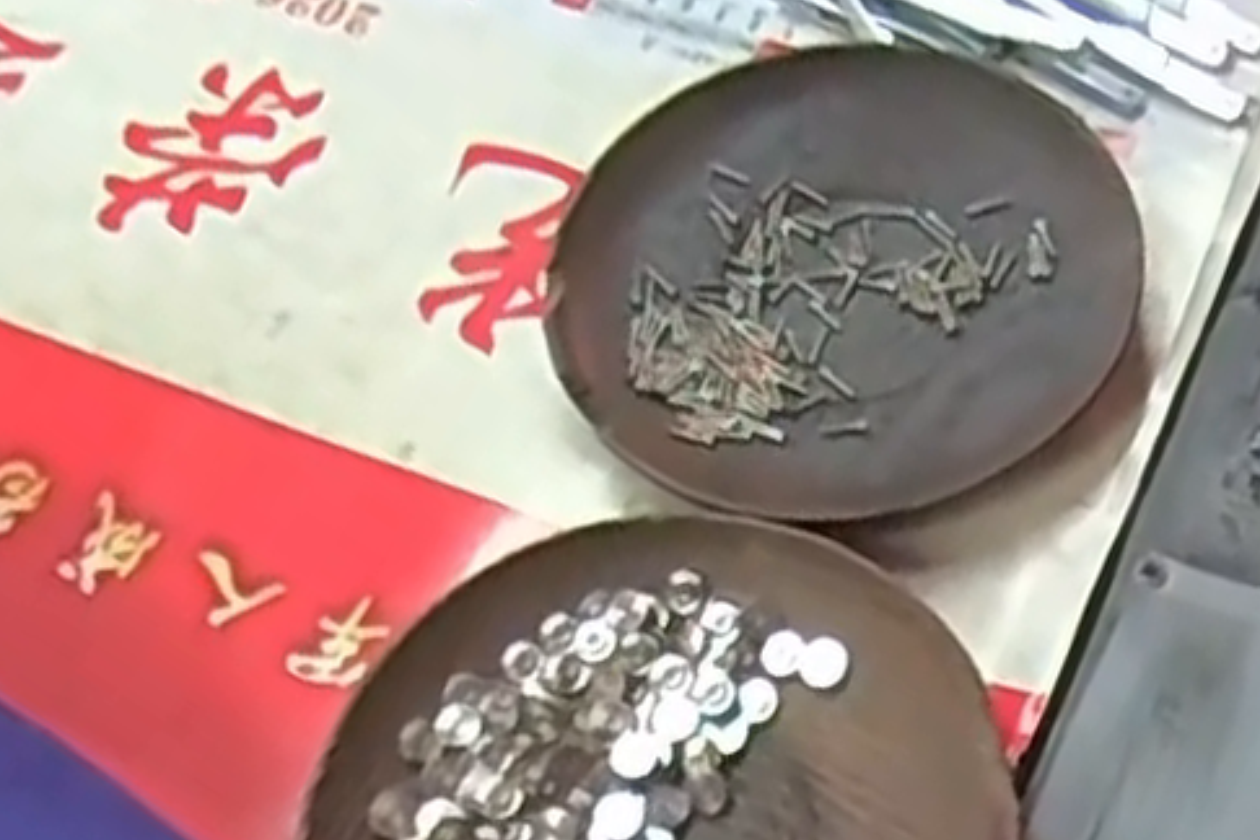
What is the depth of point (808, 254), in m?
0.348
